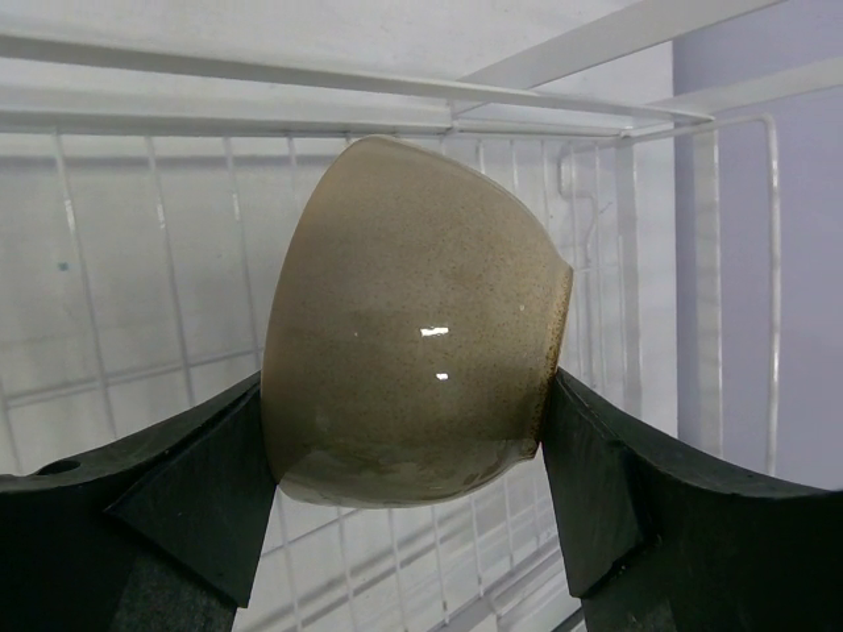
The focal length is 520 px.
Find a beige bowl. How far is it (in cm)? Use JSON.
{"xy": [419, 308], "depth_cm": 11.3}
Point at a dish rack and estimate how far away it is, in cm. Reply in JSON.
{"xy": [150, 216], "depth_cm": 21.6}
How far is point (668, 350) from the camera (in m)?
0.52
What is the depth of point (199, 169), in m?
0.23
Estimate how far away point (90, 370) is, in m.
0.21
